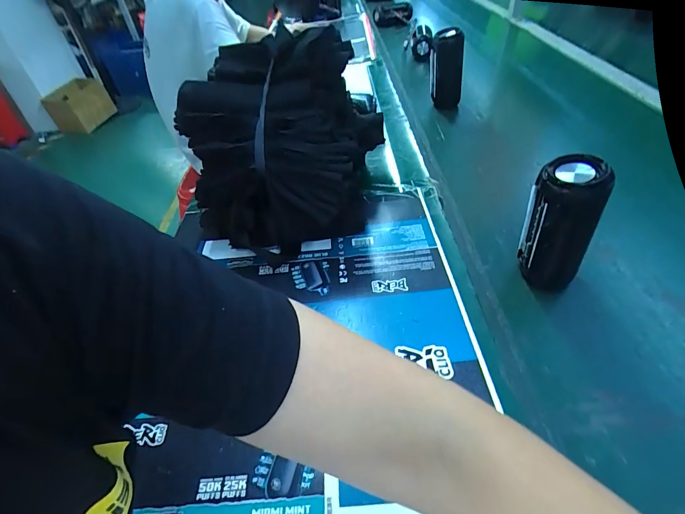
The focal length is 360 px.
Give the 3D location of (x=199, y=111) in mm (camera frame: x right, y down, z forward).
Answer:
(-159, -163, 407)

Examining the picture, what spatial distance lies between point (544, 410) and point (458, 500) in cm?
17.4

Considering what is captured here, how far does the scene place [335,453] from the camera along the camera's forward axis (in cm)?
18.4

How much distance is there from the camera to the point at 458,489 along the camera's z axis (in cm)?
19.3

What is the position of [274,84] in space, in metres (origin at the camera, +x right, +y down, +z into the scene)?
(-0.075, -0.192, 0.405)

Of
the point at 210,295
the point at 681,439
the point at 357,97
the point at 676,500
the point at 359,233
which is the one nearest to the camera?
the point at 210,295

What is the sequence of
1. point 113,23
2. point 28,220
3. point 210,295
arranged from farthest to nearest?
point 113,23, point 210,295, point 28,220

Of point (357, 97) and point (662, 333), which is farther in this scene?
point (357, 97)

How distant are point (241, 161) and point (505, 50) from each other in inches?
45.18

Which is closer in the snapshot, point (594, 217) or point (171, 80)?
point (594, 217)

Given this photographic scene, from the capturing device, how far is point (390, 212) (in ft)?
1.746

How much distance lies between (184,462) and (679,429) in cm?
41.7

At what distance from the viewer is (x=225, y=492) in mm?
292

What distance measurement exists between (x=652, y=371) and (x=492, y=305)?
0.491ft

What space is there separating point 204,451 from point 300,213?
25.8 centimetres

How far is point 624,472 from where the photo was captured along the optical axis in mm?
287

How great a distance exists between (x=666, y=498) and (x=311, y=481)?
0.269 m

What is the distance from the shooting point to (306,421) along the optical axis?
171 millimetres

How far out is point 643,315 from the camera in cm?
38.5

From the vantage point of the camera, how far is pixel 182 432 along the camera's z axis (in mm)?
327

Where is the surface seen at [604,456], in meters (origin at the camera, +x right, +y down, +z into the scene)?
(0.213, 0.162, 0.296)

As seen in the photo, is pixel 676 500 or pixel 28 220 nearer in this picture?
pixel 28 220

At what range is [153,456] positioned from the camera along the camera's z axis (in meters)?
0.313
